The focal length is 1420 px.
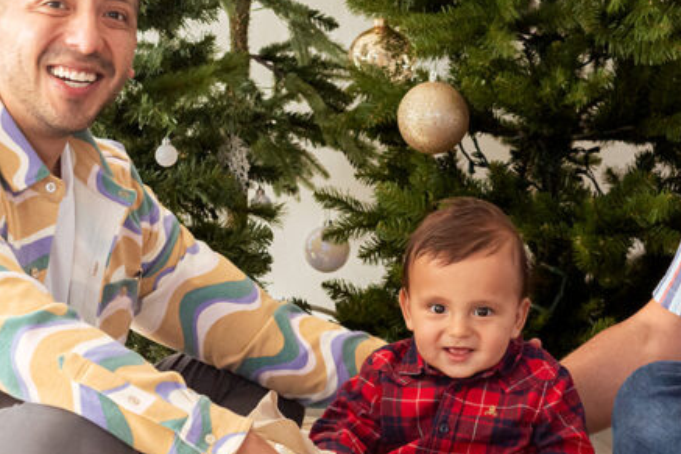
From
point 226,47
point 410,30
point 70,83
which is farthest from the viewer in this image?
point 226,47

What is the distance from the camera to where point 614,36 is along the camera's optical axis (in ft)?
6.90

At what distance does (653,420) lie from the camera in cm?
149

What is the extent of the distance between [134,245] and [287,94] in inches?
31.7

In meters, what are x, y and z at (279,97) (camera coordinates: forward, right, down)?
(2.54, -0.11, -0.23)

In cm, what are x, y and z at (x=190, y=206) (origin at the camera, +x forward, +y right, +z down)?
(248, -26, -3)

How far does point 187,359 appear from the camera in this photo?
6.33 ft

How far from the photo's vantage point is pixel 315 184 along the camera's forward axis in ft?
9.67

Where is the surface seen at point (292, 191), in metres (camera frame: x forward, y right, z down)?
(2.57, -0.09, -0.06)

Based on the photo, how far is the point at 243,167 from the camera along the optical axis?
2526 mm

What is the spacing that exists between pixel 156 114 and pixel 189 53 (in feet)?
0.45

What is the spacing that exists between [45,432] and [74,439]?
28mm

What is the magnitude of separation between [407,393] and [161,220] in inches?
15.6

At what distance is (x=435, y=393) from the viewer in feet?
5.82

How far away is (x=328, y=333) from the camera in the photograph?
75.0 inches

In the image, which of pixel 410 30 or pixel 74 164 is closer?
pixel 74 164

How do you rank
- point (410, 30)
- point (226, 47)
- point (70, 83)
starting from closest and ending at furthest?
point (70, 83)
point (410, 30)
point (226, 47)

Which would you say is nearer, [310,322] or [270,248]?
[310,322]

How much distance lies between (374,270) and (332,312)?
51 centimetres

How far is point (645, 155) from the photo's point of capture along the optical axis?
7.23ft

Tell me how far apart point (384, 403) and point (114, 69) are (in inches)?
20.8

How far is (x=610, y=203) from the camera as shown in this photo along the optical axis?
2.13 m
